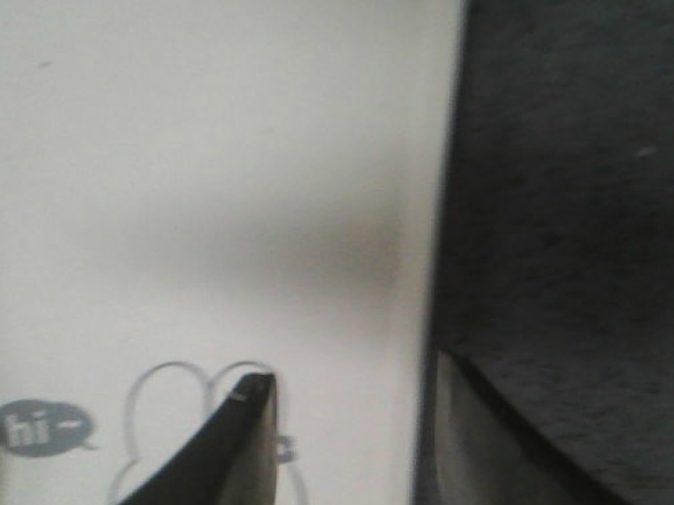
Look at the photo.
range to the surface at (251, 227) (millimeters)	191
camera-to-surface at (160, 5) distance (millimeters)	181
depth reading for the surface at (602, 60) (millimeters)	184
the surface at (188, 408) distance from viewpoint (millimeters)	200
the surface at (205, 160) distance to camera (millimeters)	188
the surface at (56, 64) observed depth (millimeters)	184
lens-to-surface at (283, 45) distance (millimeters)	182
